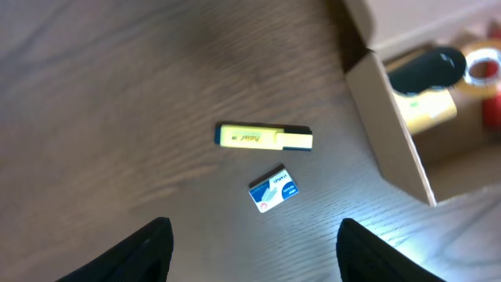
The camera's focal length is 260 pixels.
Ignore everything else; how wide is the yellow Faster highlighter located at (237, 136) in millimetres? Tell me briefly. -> The real-world width of the yellow Faster highlighter located at (237, 136) is close to 25 mm.
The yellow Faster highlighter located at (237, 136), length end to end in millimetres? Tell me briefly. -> At its longest, the yellow Faster highlighter located at (237, 136) measures roughly 115 mm.
